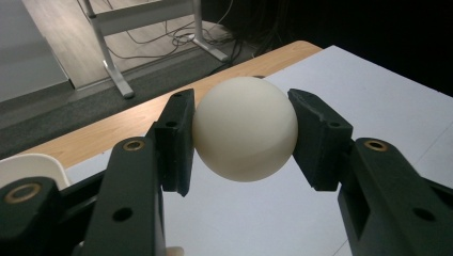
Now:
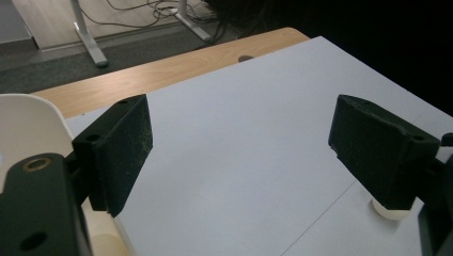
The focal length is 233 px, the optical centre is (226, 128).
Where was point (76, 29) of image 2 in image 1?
[105, 66]
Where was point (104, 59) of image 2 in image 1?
[130, 90]
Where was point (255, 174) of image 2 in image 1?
[270, 200]
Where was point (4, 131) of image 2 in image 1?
hidden
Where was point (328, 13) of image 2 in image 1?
[343, 17]
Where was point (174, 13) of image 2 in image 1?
[191, 39]
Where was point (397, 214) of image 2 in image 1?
hidden
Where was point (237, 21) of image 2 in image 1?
[253, 38]
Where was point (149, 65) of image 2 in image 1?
[163, 97]
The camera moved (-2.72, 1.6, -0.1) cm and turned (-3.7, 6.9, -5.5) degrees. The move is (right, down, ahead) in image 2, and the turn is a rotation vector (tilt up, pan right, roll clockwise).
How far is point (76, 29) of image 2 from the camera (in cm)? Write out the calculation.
In image 1: (105, 66)
Lens distortion: small
With the camera's turn undone = (105, 66) rotated by (3.7, -6.9, 5.5) degrees = (72, 30)
Disparity in x = 72 - 76 = -4 px, too small to triangulate
Depth ~ 167.2 cm
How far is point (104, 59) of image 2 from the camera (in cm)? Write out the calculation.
In image 1: (130, 90)
Lens distortion: small
With the camera's turn undone = (130, 90) rotated by (3.7, -6.9, 5.5) degrees = (99, 60)
Disparity in x = 99 - 104 = -5 px, too small to triangulate
Depth ~ 145.7 cm
